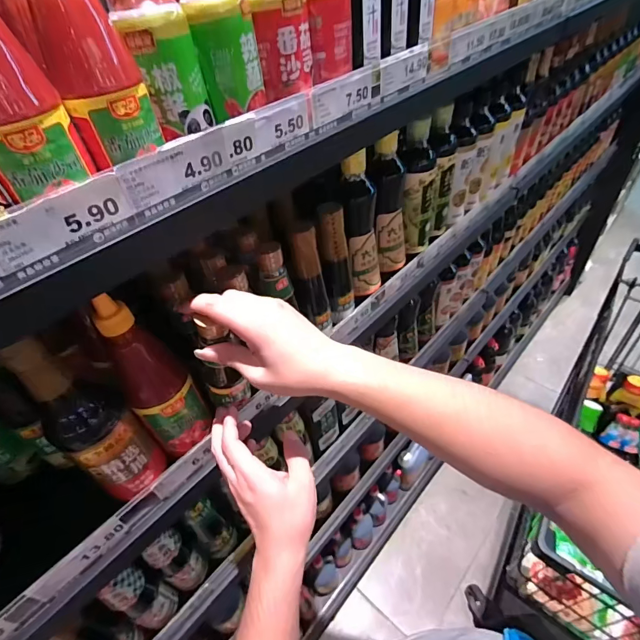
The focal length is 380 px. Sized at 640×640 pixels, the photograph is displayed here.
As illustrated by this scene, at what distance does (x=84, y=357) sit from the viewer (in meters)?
0.46

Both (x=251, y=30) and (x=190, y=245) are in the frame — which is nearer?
(x=251, y=30)

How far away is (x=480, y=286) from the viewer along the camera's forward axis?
1.08 meters

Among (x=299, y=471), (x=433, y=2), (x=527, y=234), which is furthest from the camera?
(x=527, y=234)

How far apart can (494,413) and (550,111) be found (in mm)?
898

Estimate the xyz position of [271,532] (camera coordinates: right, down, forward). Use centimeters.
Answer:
(-4.8, 21.1, 36.9)

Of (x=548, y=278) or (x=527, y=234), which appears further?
(x=548, y=278)

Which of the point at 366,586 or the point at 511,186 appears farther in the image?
the point at 366,586

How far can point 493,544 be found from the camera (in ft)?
4.19

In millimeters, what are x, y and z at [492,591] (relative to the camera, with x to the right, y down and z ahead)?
(532, 837, 1152)

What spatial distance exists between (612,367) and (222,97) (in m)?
1.20

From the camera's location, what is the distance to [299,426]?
636 millimetres

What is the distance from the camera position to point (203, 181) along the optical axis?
0.31 m

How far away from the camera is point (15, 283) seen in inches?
9.37

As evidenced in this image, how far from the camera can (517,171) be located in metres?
0.88

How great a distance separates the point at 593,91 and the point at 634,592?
1.30 m

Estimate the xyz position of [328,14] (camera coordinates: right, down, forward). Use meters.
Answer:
(0.007, -0.272, 0.351)

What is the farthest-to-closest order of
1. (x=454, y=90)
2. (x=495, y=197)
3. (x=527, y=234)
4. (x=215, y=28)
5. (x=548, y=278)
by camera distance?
(x=548, y=278)
(x=527, y=234)
(x=495, y=197)
(x=454, y=90)
(x=215, y=28)

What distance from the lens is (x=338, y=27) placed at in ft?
1.18

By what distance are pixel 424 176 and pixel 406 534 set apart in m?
1.33

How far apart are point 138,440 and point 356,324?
0.34 metres

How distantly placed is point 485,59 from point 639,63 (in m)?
1.32

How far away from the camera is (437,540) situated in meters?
1.35
